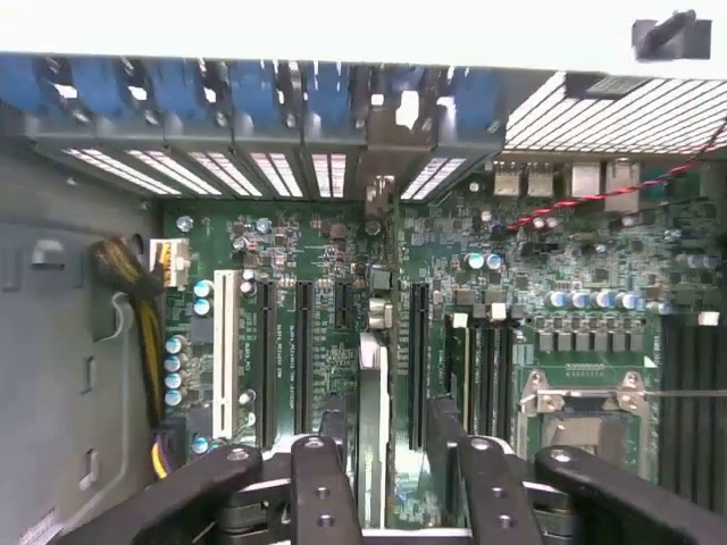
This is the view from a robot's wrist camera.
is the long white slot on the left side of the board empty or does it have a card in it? it looks empty, with no card plugged in.
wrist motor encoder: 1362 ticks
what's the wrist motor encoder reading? 1362 ticks
How far is the motherboard seen at x=568, y=261 from me, looking through this camera? Don't use digits. Two hundred fifty millimetres
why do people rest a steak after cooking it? resting lets the juices settle so less runs out when you cut it.
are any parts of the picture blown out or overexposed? yes, the strip along the top is washed out to white.
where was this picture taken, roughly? inside an open computer case
